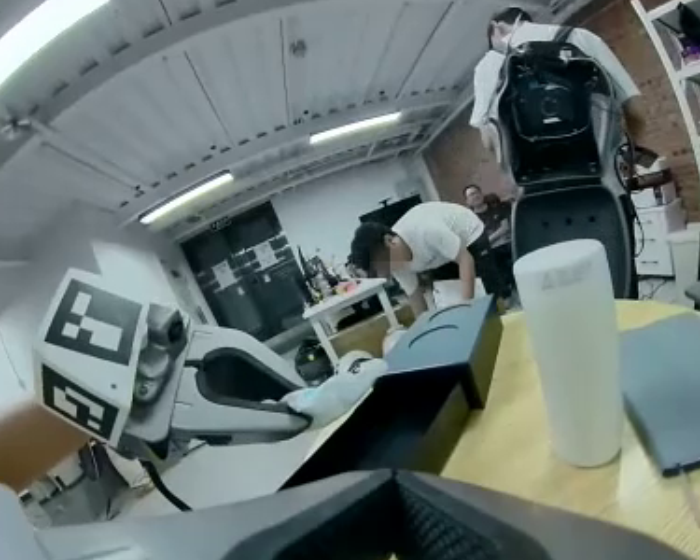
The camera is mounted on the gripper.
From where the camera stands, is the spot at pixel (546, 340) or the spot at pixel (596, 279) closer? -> The spot at pixel (596, 279)
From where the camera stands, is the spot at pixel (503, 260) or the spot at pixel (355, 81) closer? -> The spot at pixel (503, 260)
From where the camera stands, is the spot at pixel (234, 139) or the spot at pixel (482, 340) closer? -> The spot at pixel (482, 340)
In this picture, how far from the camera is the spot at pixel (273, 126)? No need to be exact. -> 3.4 m
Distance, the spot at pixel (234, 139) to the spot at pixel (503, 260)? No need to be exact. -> 3.4 m
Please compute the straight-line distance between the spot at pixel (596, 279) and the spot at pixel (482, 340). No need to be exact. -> 0.2 m
